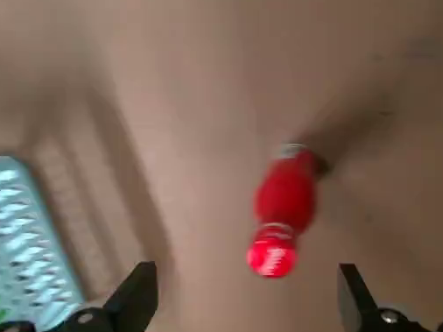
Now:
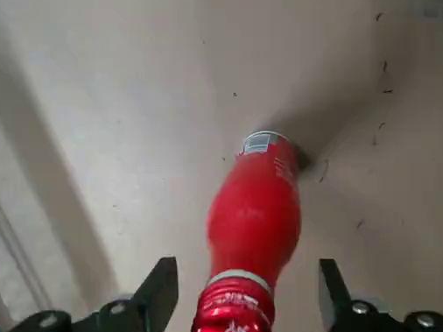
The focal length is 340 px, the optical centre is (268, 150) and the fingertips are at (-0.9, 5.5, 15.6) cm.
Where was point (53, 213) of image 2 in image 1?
[131, 205]
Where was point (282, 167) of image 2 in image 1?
[306, 170]
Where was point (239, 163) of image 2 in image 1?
[275, 165]
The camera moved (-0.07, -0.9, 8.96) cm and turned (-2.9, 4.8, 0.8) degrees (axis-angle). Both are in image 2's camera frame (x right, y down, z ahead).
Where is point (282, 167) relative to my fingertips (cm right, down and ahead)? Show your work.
Same point in image 1: (306, 170)
Lens distortion: small, but the shift is too small to rely on once the turn is undone
Depth ≈ 21.5 cm
Right of the camera = (x - centre x) × depth / focal length = (282 - 268) × 21.5 / 340 = 0.9 cm
Down from the camera = (y - centre y) × depth / focal length = (167 - 150) × 21.5 / 340 = 1.1 cm
Offset = (right, down, depth) - fingertips = (0.9, 1.1, 21.5) - (-0.9, 5.5, 15.6) = (1.8, -4.4, 5.9) cm
Between the fingers? no
